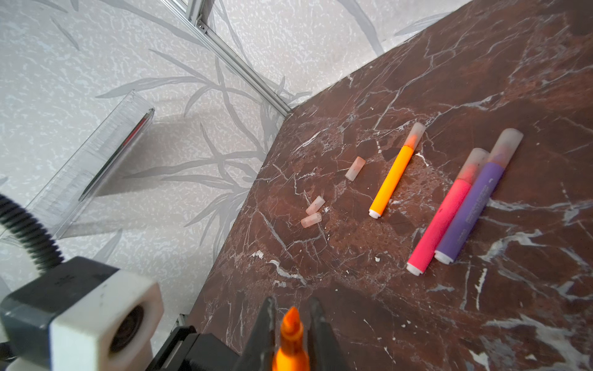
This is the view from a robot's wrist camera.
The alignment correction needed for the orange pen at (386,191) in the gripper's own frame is 0.128 m to the right and 0.038 m down.
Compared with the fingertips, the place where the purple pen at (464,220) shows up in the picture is higher.
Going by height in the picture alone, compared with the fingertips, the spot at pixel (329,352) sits lower.
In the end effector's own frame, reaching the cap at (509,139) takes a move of 0.208 m to the right, 0.037 m up and 0.128 m forward.
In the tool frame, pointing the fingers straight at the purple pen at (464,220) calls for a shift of 0.162 m to the right and 0.023 m down.
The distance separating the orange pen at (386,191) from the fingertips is 0.220 m.
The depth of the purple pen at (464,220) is 0.189 m.
